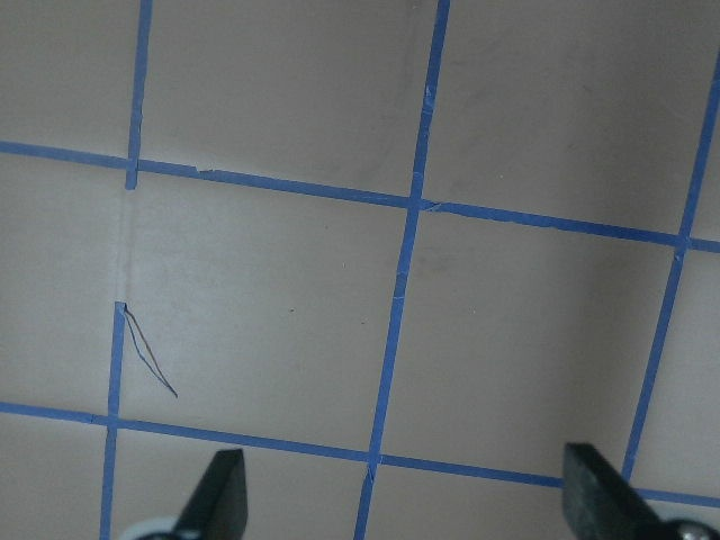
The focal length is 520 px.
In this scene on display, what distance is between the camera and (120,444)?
49.2 cm

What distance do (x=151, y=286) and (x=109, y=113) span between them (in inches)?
6.00

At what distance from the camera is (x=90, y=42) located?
0.436 metres

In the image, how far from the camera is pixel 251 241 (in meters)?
0.461

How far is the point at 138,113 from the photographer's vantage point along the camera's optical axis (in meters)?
0.444

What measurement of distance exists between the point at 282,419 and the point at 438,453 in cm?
14.9

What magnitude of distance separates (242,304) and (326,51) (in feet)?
0.753

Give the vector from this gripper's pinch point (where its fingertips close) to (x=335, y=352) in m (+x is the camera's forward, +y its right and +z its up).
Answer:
(0.316, -0.036, -0.018)

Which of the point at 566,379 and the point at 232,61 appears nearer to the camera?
the point at 232,61

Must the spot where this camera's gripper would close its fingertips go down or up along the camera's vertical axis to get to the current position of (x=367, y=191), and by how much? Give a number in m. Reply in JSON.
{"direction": "up", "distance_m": 0.126}

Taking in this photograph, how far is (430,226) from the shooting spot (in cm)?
45.7

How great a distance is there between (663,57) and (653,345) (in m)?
0.249

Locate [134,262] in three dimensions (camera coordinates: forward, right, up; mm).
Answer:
(465, -203, 7)

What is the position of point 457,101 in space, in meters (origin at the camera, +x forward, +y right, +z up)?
(0.441, 0.080, 0.142)

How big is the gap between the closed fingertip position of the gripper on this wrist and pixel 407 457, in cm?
35.4

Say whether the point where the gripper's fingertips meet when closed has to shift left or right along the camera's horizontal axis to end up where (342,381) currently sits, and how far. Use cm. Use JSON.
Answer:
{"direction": "left", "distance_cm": 3.0}

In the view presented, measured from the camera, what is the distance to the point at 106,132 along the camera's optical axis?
1.468 ft

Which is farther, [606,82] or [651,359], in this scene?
[651,359]

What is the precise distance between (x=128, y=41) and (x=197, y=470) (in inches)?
15.29

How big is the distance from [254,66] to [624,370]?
422 millimetres

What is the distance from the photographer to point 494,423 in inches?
19.12

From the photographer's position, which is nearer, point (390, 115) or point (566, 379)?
point (390, 115)

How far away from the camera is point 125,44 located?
1.430 ft

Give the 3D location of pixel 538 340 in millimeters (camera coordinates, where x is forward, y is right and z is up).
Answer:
(473, 159, -63)

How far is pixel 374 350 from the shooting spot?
1.560 feet
